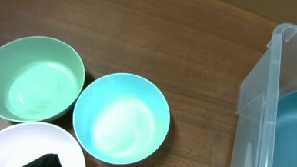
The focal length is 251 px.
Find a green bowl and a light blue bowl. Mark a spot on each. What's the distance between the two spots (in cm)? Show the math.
Green bowl: at (31, 78), depth ~ 35.6 cm
Light blue bowl: at (122, 117), depth ~ 36.1 cm
Gap across the image ~ 14.1 cm
Depth gap = 36.1 - 35.6 = 0.5 cm
Distance = sqrt(gap across the image**2 + depth gap**2) = sqrt(14.1**2 + 0.5**2) = 14.1 cm
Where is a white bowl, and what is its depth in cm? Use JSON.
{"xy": [21, 145], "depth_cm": 30.0}
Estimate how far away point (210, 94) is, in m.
0.417
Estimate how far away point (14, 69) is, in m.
0.346
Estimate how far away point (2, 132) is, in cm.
27.7
